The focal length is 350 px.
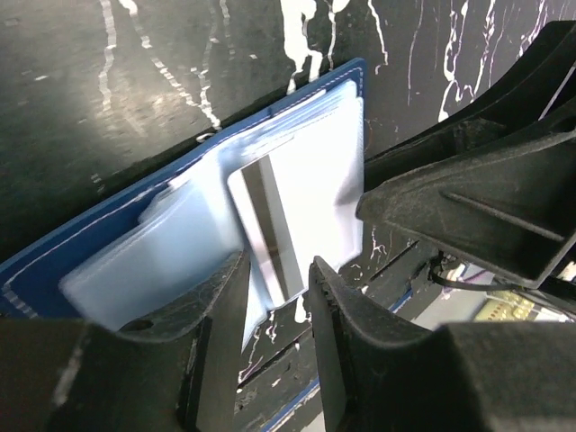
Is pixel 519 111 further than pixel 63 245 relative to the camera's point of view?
Yes

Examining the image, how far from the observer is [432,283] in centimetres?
39.2

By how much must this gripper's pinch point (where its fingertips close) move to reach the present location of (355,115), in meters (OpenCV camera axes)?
(0.034, -0.064, 0.006)

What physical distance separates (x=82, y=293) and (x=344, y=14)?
14.2cm

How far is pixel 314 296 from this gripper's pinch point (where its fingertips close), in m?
0.024

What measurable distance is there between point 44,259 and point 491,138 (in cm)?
18.9

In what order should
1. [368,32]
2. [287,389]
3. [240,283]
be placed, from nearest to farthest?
[240,283] → [368,32] → [287,389]

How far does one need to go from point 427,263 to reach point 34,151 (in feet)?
1.149

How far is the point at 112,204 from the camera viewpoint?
0.103 m

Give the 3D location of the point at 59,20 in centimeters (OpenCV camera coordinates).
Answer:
(-5.3, -4.8, 8.4)

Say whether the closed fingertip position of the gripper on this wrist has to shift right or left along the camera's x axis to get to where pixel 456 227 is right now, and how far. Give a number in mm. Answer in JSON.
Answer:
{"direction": "right", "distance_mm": 78}

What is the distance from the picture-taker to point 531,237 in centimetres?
14.9

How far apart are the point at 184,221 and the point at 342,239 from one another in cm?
9.6

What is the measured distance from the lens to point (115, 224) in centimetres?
10.5

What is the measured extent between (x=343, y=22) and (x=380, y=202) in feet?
0.252

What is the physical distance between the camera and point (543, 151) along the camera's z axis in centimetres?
13.4

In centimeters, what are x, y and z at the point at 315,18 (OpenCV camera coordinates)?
(1.3, -7.8, 13.6)

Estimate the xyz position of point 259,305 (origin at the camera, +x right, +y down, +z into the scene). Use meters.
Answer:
(-0.011, 0.043, 0.175)

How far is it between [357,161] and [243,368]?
131mm

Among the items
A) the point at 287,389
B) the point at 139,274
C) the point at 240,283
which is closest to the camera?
the point at 139,274

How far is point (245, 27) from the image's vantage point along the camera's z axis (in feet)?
0.385

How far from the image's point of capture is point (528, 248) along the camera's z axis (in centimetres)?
15.0

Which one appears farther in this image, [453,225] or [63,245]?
[453,225]

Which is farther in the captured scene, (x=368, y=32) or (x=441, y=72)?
(x=441, y=72)

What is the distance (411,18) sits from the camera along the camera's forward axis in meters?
0.178

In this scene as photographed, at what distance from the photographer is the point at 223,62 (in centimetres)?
11.7

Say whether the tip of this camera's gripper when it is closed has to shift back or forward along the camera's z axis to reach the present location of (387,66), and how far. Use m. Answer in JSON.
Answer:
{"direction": "forward", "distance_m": 0.031}
